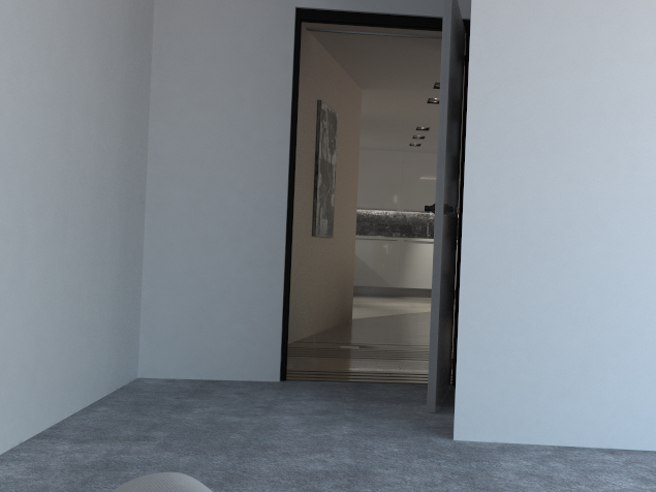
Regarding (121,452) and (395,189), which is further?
(395,189)

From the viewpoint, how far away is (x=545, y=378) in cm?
356

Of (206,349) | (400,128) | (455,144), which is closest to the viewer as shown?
(455,144)

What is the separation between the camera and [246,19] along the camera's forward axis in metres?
5.17

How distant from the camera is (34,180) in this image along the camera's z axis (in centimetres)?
350

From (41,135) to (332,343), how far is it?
4.08 meters

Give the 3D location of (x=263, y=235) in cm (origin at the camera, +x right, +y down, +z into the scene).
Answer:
(-35, -6, 516)

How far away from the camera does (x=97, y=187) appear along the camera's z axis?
4.28m

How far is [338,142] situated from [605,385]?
5.60 metres

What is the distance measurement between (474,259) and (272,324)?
1.81 meters

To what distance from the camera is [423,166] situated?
619 inches

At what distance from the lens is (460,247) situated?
16.9 ft

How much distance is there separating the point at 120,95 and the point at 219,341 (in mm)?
1438

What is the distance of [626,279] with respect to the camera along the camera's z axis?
11.5ft

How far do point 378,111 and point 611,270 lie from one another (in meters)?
8.08

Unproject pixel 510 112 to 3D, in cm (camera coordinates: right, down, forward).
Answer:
(73, -54, 360)

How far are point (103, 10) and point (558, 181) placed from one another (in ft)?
7.16

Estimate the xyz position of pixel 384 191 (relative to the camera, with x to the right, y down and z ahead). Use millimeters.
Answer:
(990, -940, 15753)

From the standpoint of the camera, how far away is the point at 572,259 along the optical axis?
3.54 meters

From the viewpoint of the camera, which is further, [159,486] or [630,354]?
[630,354]

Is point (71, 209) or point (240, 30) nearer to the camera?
point (71, 209)

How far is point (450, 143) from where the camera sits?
4.50 m

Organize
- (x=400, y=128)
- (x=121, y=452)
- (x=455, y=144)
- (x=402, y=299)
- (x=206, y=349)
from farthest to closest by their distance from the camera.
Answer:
(x=402, y=299), (x=400, y=128), (x=206, y=349), (x=455, y=144), (x=121, y=452)
